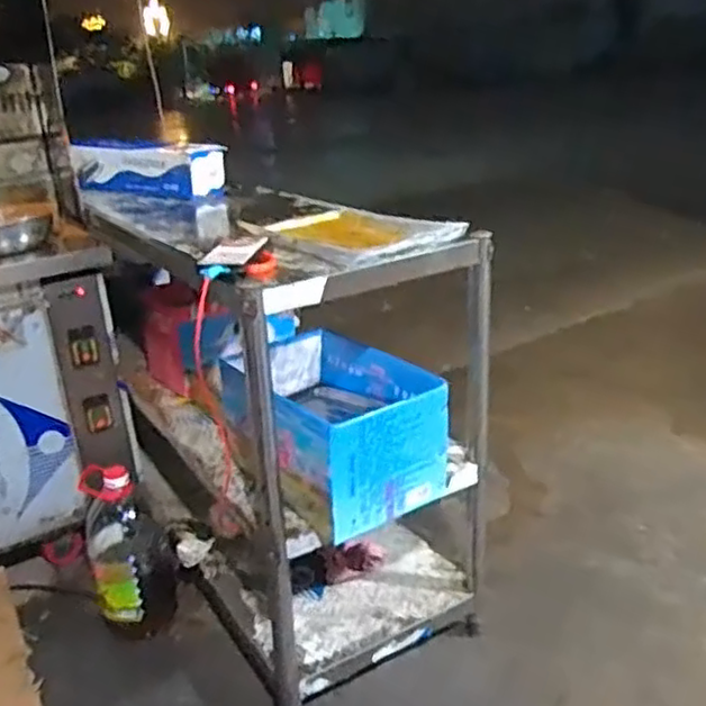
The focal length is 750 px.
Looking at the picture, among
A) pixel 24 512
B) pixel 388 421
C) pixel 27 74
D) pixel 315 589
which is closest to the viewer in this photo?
pixel 388 421

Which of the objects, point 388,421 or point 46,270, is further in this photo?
point 46,270

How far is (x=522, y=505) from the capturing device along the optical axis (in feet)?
6.108

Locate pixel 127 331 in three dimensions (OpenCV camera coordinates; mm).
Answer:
(-612, -60, 2027)

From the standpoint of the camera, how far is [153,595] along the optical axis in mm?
1522

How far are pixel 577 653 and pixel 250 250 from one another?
0.951 meters

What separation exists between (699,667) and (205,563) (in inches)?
37.87

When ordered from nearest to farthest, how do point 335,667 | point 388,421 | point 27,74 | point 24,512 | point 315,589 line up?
point 388,421, point 335,667, point 315,589, point 24,512, point 27,74

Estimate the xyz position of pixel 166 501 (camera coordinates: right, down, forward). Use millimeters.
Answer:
(-424, 339, 1710)

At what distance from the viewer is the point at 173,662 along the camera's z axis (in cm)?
150.2

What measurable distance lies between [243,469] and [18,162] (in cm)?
109.3

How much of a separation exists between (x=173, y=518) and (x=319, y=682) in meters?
0.553

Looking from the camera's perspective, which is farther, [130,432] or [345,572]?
[130,432]

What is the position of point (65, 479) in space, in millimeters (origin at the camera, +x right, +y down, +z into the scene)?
(-639, 281, 1663)

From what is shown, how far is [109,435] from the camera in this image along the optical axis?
5.545ft

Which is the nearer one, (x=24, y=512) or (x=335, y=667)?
(x=335, y=667)

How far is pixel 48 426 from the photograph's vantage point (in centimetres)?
162.4

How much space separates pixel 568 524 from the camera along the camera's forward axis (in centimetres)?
177.3

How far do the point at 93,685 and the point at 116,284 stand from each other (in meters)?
0.987

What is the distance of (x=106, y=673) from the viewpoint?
1457mm

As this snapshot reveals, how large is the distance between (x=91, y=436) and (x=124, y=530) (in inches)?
9.91

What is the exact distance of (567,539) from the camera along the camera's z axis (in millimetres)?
1718

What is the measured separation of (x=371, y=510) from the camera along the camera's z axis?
1157 mm
